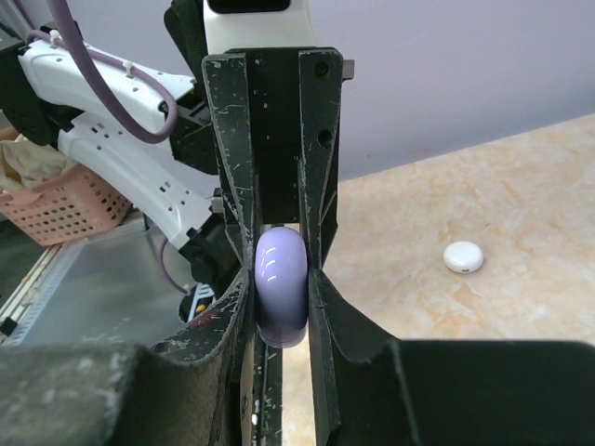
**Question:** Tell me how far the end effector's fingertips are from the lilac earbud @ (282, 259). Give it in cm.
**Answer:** 1.8 centimetres

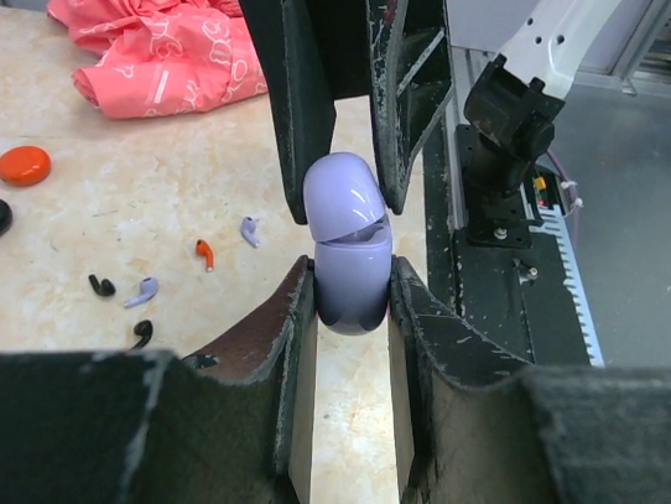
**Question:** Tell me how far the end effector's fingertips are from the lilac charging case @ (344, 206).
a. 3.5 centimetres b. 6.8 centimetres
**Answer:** a. 3.5 centimetres

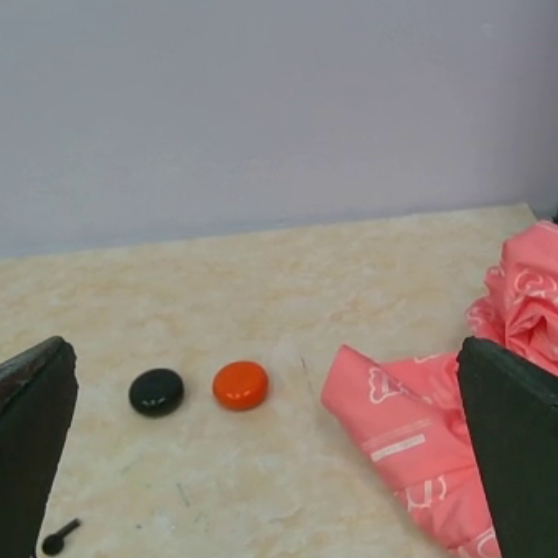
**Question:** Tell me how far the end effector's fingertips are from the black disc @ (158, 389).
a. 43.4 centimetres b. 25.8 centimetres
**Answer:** a. 43.4 centimetres

